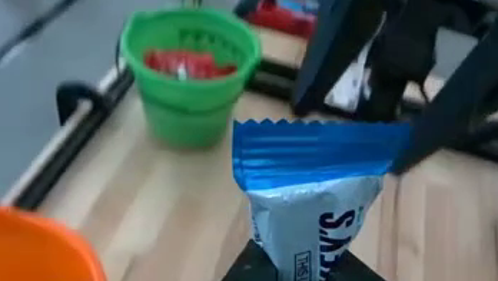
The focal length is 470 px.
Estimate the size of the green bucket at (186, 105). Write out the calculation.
Physical size ≈ 18.5 cm
Edges: (190, 7), (190, 146)
Size in the image = 146 - 7 = 139 px
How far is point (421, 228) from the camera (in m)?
0.597
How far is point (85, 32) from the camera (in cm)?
221.9
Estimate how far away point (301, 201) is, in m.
0.086
